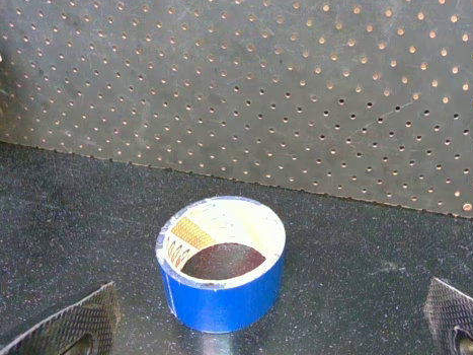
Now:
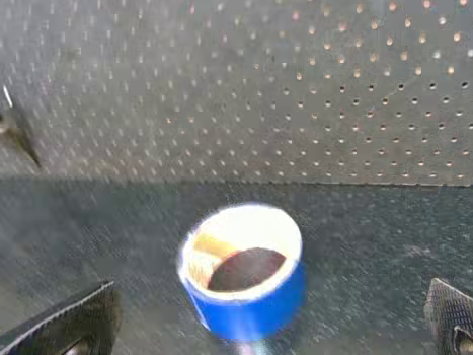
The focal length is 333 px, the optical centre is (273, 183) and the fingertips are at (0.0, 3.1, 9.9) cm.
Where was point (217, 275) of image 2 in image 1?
[190, 264]
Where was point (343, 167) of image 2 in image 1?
[331, 179]
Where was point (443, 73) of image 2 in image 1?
[438, 102]
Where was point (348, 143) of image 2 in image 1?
[339, 155]
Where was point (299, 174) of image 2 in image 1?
[286, 179]
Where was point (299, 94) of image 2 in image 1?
[299, 100]
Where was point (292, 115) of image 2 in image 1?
[289, 119]
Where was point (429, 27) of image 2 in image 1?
[432, 57]
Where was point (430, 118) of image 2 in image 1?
[420, 143]
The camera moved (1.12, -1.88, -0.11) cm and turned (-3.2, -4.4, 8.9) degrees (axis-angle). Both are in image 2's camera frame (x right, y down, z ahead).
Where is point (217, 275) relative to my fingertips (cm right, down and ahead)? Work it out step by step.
Match in image 1: (190, 264)
Lens distortion: small
Corrected for the turn = (190, 264) rotated by (3.2, 4.4, -8.9) degrees = (229, 253)
Parallax in y = 253 − 275 = -22 px
Pixels from centre = 253 − 183 = 70 px
Depth = (focal length × move down − pixels from centre × move ahead) ÷ parallax = (333 × (-1.88) − 70 × (-0.11)) ÷ (-22) = (-626.04 − (-7.7)) ÷ (-22) = -618.34 ÷ (-22) = 28.1 cm
Right of the camera = (x − centre x) × depth ÷ focal length = (217 − 273) × 28.1 ÷ 333 = -4.7 cm
Down from the camera = (y − centre y) × depth ÷ focal length = (275 − 183) × 28.1 ÷ 333 = 7.8 cm
Offset = (right, down, depth) − fingertips = (-4.7, 7.8, 28.1) − (0.0, 3.1, 9.9) = (-4.7, 4.7, 18.2) cm
Between the fingers? no
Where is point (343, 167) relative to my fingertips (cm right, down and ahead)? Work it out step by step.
Match in image 1: (331, 179)
Lens distortion: small
Corrected for the turn = (331, 179) rotated by (3.2, 4.4, -8.9) degrees = (355, 149)
Parallax in y = 149 − 167 = -18 px
Pixels from centre = 149 − 183 = -34 px
Depth = (focal length × move down − pixels from centre × move ahead) ÷ parallax = (333 × (-1.88) − (-34) × (-0.11)) ÷ (-18) = (-626.04 − 3.74) ÷ (-18) = -629.78 ÷ (-18) = 35.0 cm
Right of the camera = (x − centre x) × depth ÷ focal length = (343 − 273) × 35.0 ÷ 333 = 7.4 cm
Down from the camera = (y − centre y) × depth ÷ focal length = (167 − 183) × 35.0 ÷ 333 = -1.7 cm
Offset = (right, down, depth) − fingertips = (7.4, -1.7, 35.0) − (0.0, 3.1, 9.9) = (7.4, -4.8, 25.1) cm
Between the fingers? no
